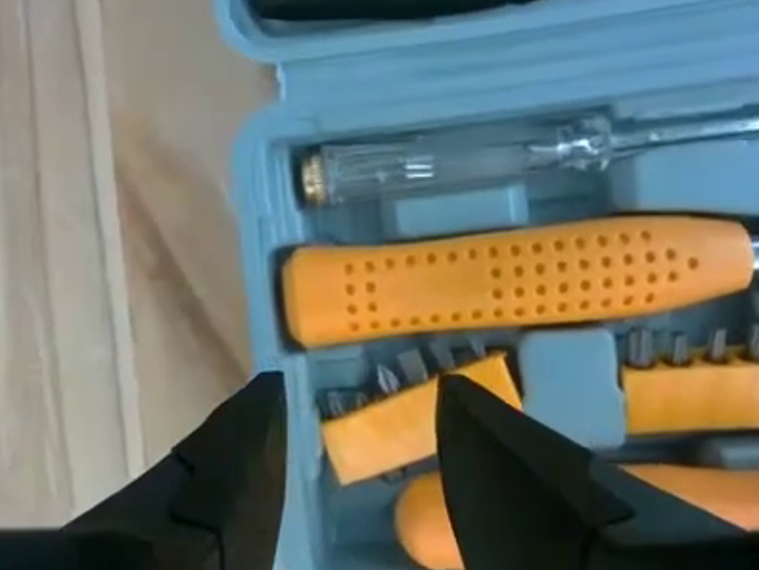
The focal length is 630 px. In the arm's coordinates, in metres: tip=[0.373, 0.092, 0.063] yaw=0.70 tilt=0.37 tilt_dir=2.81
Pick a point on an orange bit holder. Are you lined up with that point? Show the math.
Orange bit holder: at (409, 428)
Spot straight below the gripper: (402, 370)
Offset right in the image ≈ 0.002 m
Offset up in the image ≈ -0.013 m
Image right, in the arm's axes = (cos(yaw), sin(yaw)) = (cos(0.70), sin(0.70)) = (0.765, 0.644)
Image up, in the arm's axes = (-sin(yaw), cos(yaw)) = (-0.644, 0.765)
Move = offset right · image right + offset up · image up = 0.002 · (0.765, 0.644) + (-0.013) · (-0.644, 0.765) = (0.010, -0.009) m
New position = tip + move = (0.373, 0.092) + (0.010, -0.009) = (0.383, 0.083) m
Length of the move = √(0.010² + (-0.009)²) = 0.013 m
Lined up (within 0.02 m)? 0.013 < 0.02, so yes
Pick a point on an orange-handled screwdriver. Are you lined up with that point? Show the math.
Orange-handled screwdriver: at (514, 279)
Spot straight below the gripper: (402, 370)
Offset right in the image ≈ 0.025 m
Offset up in the image ≈ 0.022 m
Image right, in the arm's axes = (cos(yaw), sin(yaw)) = (cos(0.70), sin(0.70)) = (0.765, 0.644)
Image up, in the arm's axes = (-sin(yaw), cos(yaw)) = (-0.644, 0.765)
Move = offset right · image right + offset up · image up = 0.025 · (0.765, 0.644) + 0.022 · (-0.644, 0.765) = (0.005, 0.033) m
New position = tip + move = (0.373, 0.092) + (0.005, 0.033) = (0.378, 0.125) m
Length of the move = √(0.005² + 0.033²) = 0.033 m
Lined up (within 0.02 m)? 0.033 ≥ 0.02, so no
